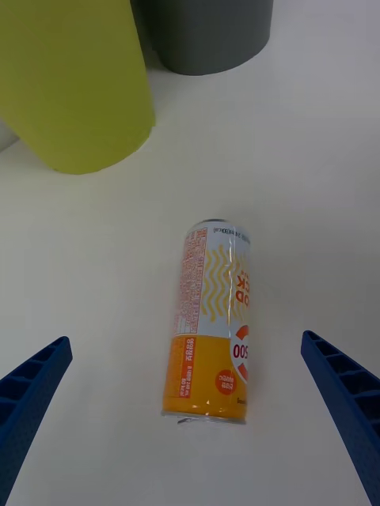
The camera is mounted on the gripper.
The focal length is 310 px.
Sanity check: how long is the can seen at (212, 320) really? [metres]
0.131 m.
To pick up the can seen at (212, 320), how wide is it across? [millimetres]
49 mm.
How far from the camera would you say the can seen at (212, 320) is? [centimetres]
19.6 cm.
